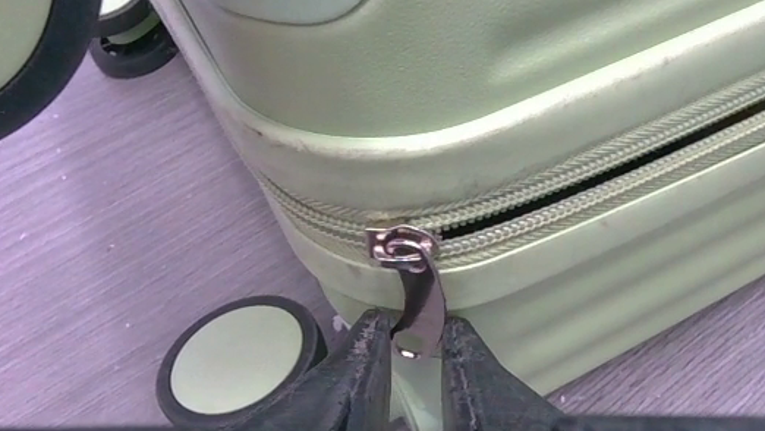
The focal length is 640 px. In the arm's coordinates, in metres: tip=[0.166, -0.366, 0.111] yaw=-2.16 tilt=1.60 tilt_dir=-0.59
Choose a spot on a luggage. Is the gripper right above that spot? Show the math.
Luggage: at (569, 104)
Spot straight below the gripper: (414, 332)
Offset right in the image ≈ 0.034 m
Offset up in the image ≈ 0.007 m
Image right, in the arm's axes = (cos(yaw), sin(yaw)) = (cos(-2.16), sin(-2.16)) = (-0.556, -0.831)
Image up, in the arm's axes = (-sin(yaw), cos(yaw)) = (0.831, -0.556)
Move = offset right × image right + offset up × image up = 0.034 × (-0.556, -0.831) + 0.007 × (0.831, -0.556) = (-0.013, -0.032) m
New position = tip + move = (0.166, -0.366) + (-0.013, -0.032) = (0.153, -0.398) m
Distance to move = √((-0.013)² + (-0.032)²) = 0.035 m
Lined up (within 0.02 m)? 0.035 ≥ 0.02, so no
